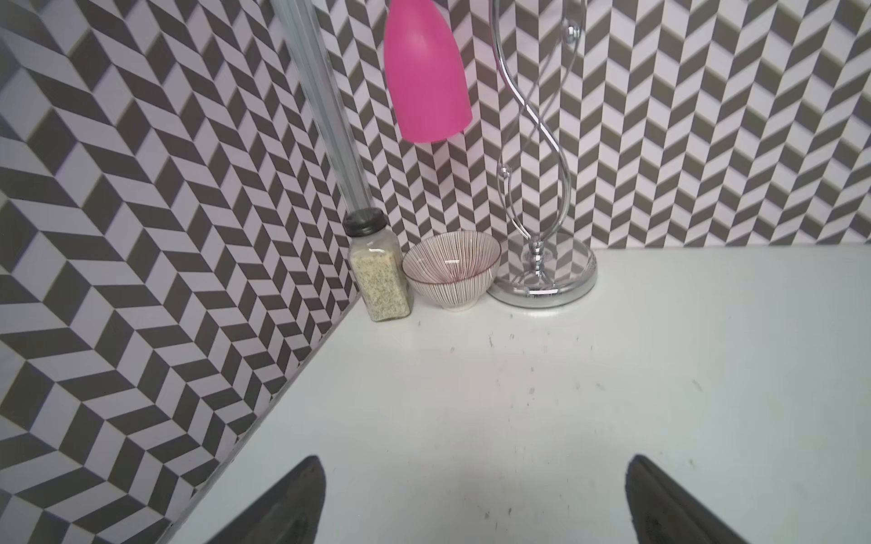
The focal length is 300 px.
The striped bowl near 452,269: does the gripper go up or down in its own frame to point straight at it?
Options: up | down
down

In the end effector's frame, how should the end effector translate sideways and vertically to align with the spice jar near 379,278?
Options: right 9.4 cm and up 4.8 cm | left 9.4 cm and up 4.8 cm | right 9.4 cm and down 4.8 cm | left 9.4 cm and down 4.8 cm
left 9.4 cm and down 4.8 cm

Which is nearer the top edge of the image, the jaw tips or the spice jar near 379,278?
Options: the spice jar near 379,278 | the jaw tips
the spice jar near 379,278

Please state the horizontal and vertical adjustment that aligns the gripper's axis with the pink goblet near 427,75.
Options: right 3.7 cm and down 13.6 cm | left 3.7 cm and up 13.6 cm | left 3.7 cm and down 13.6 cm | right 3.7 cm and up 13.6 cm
left 3.7 cm and up 13.6 cm

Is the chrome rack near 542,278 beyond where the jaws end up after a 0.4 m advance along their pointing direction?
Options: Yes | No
No

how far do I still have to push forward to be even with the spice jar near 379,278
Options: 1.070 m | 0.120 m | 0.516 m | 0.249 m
0.249 m

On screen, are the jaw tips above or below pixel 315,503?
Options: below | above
above

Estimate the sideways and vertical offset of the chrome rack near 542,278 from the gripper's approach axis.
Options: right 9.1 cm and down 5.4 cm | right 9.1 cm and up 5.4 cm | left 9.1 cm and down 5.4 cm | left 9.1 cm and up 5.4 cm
right 9.1 cm and down 5.4 cm

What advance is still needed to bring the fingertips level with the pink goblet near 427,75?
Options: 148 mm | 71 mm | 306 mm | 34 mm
306 mm

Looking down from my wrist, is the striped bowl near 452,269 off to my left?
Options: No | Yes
Yes

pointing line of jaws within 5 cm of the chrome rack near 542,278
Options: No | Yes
No

